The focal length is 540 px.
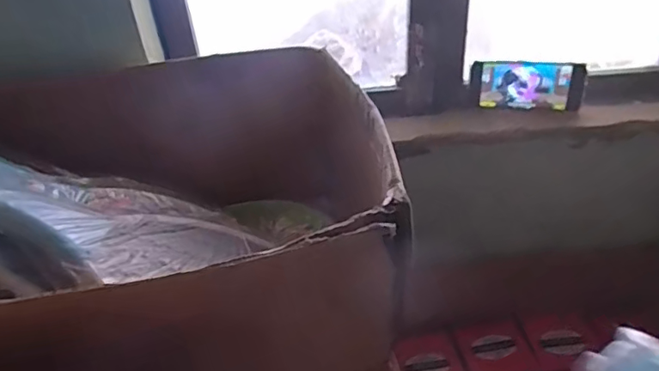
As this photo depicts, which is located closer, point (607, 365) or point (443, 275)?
point (607, 365)

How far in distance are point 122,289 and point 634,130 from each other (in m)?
0.763

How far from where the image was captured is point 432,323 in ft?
3.551

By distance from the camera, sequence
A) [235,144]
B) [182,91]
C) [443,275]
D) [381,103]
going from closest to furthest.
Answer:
[182,91], [235,144], [381,103], [443,275]

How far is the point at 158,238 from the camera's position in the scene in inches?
23.49

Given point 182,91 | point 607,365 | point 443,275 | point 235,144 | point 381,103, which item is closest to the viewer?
point 607,365

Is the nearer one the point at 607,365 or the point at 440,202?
the point at 607,365

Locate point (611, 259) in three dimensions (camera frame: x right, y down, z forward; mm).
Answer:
(528, 139, 1005)

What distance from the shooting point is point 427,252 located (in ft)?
3.231

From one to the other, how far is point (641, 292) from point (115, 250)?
0.928 metres

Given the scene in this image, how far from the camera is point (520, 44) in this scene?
3.120ft

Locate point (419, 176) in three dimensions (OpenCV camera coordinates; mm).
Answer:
(146, -15, 873)

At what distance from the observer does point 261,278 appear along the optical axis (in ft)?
1.331

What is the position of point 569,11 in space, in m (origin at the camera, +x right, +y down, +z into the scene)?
(0.447, -0.324, 1.011)

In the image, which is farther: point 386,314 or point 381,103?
point 381,103

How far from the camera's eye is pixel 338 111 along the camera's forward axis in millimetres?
794

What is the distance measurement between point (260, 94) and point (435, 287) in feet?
1.735

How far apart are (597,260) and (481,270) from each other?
0.214 metres

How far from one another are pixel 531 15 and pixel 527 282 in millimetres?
500

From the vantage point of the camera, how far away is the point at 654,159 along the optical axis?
85.6 cm

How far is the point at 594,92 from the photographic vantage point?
864 mm

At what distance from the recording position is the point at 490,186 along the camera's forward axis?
88.8cm

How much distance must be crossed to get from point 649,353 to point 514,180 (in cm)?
56.1
